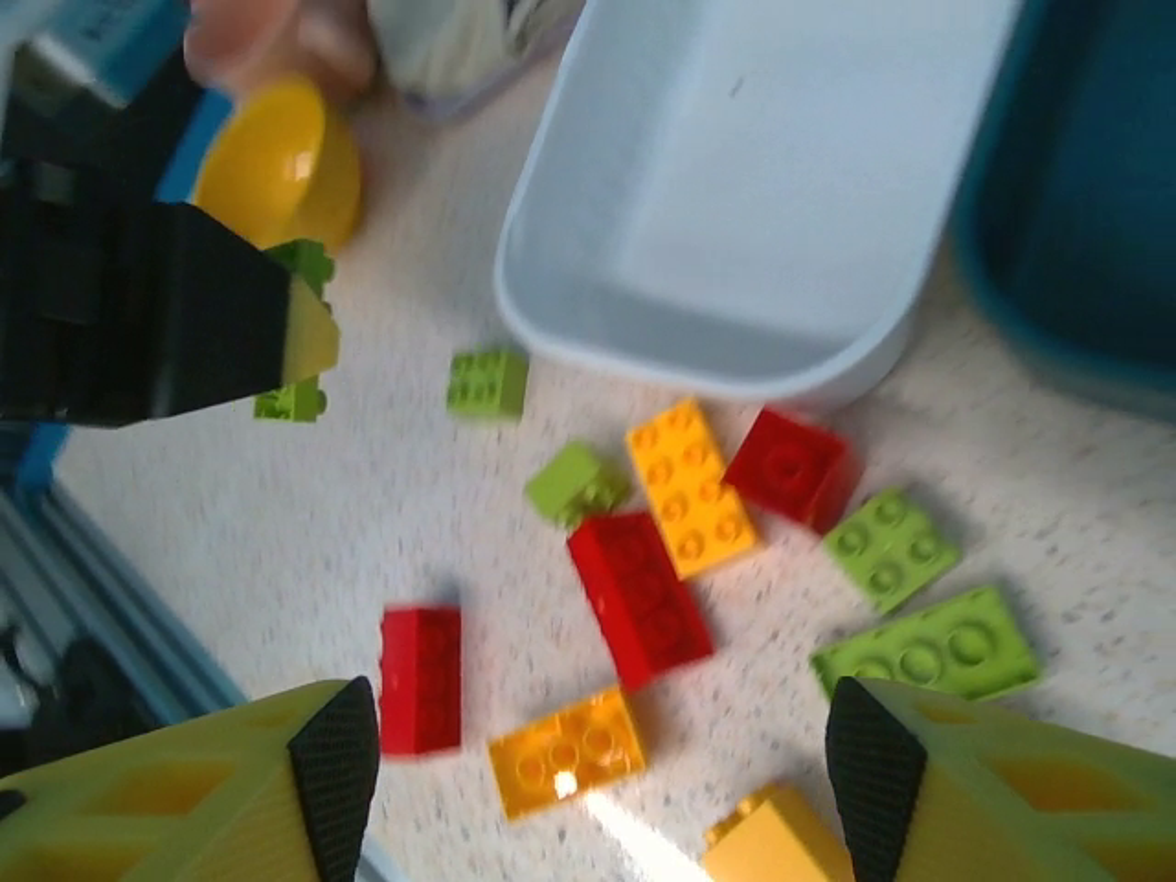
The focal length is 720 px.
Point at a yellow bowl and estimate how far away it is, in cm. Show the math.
Location: (278, 166)
Opposite edges: (226, 125), (361, 217)
Apparent span = √((361 - 226)² + (217 - 125)²) = 163 px
Physical span ≈ 10.1 cm
Depth = focal length · physical span / apparent span = 720 · 10.1 / 163 = 44.6 cm
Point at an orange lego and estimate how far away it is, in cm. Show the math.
Location: (566, 746)
Opposite edges: (550, 713), (580, 792)
Apparent span = √((580 - 550)² + (792 - 713)²) = 85 px
Physical span ≈ 3.0 cm
Depth = focal length · physical span / apparent span = 720 · 3.0 / 85 = 25.4 cm
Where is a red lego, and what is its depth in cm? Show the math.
Location: (638, 596)
Opposite edges: (605, 516), (671, 669)
Apparent span = √((671 - 605)² + (669 - 516)²) = 167 px
Physical span ≈ 6.2 cm
Depth = focal length · physical span / apparent span = 720 · 6.2 / 167 = 26.7 cm
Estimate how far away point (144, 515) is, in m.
0.479
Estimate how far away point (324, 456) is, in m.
0.406
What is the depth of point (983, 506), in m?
0.243
